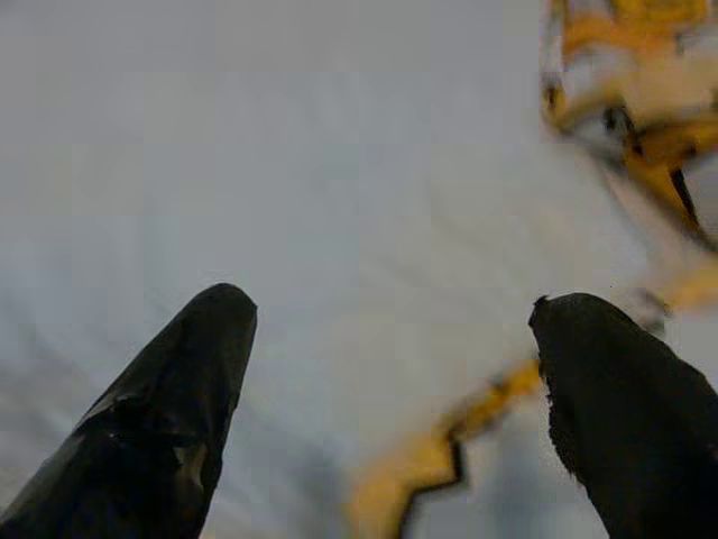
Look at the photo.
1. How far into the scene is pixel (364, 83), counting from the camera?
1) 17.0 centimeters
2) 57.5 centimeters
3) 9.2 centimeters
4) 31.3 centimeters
4
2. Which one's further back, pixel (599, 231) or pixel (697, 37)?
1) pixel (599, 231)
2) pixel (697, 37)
2
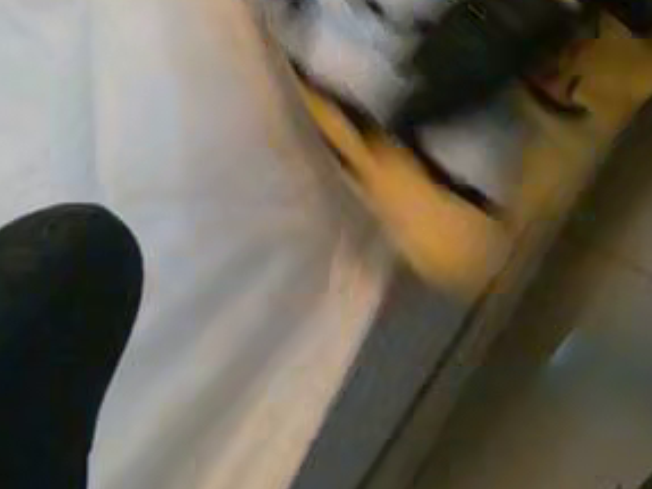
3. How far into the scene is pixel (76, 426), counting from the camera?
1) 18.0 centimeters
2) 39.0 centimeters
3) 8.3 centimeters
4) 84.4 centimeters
3
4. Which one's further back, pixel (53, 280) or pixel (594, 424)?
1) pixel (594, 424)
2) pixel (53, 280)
1
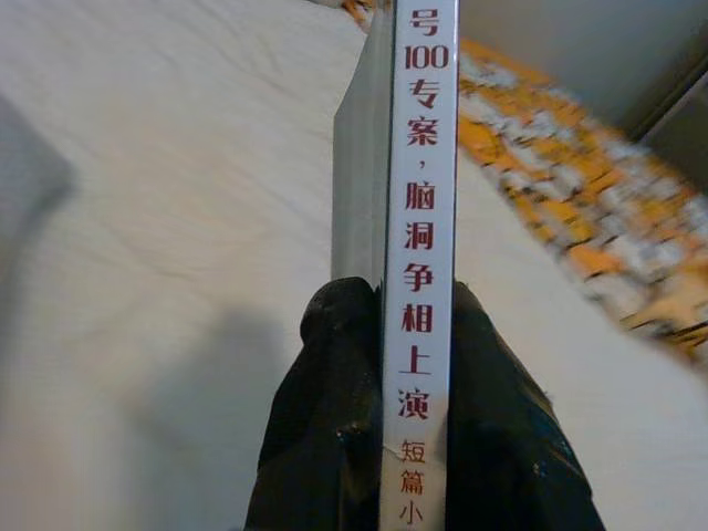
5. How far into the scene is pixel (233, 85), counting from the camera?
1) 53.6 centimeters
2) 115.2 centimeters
1
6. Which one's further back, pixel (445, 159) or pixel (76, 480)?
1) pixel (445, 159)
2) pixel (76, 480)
2
